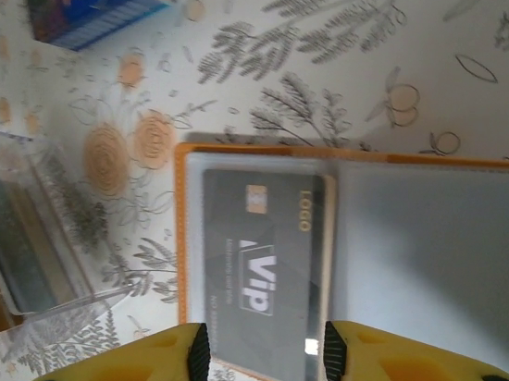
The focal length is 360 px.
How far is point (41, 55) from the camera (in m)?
0.222
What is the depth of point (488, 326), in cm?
10.6
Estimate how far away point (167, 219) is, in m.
0.186
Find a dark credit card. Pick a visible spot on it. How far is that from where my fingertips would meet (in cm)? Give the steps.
Where the fingertips would meet: pixel (267, 338), depth ≈ 9.3 cm
Dark credit card: pixel (263, 216), depth ≈ 14.1 cm
Forward = object depth − fingertip depth = 14.1 − 9.3 = 4.8 cm
Right of the fingertips ≈ -0.1 cm
Down from the fingertips ≈ -2.9 cm
Total distance = √(forward² + right² + down²) = √(4.8² + (-0.1)² + (-2.9)²) = 5.6 cm
